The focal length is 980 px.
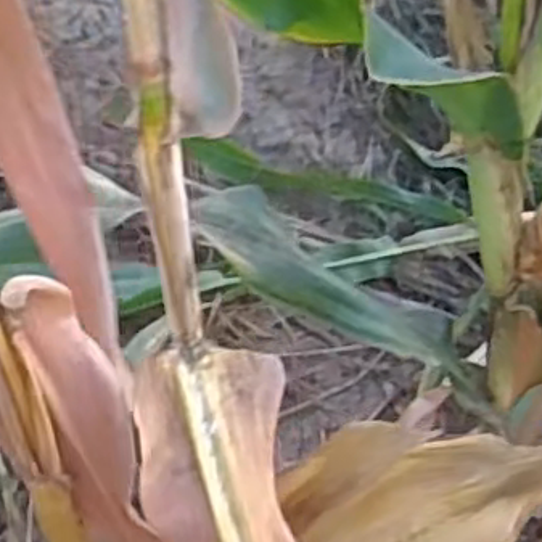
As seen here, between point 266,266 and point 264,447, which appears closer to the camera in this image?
point 264,447

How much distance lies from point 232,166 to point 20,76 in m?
1.439

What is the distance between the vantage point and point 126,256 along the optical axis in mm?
1843

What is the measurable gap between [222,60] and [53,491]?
0.286 m

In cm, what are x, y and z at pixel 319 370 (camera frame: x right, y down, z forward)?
(9.2, 19.1, 186.1)

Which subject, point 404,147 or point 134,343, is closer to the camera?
point 134,343

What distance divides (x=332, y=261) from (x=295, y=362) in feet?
0.711

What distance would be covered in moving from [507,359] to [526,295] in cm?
7.2

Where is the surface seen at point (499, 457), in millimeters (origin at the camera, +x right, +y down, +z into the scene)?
(115, 94, 481)

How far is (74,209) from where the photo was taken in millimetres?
548

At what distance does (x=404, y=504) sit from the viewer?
0.482m

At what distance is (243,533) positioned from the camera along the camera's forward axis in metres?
0.431

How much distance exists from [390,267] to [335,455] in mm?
1397

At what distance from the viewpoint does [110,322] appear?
1.814 feet

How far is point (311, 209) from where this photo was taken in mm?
1969

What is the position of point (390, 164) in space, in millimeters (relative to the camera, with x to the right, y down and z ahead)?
(248, -220, 2041)

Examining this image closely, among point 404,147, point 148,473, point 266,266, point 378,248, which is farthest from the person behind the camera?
point 404,147

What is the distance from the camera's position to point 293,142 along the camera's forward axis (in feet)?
6.583

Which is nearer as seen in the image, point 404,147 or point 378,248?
point 378,248

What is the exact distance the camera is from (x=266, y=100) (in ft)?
6.632

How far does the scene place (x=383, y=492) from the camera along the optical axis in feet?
1.609

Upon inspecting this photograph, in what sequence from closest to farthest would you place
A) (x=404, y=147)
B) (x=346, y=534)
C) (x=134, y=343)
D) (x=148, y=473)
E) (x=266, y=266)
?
(x=148, y=473) → (x=346, y=534) → (x=266, y=266) → (x=134, y=343) → (x=404, y=147)

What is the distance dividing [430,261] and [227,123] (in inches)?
61.87
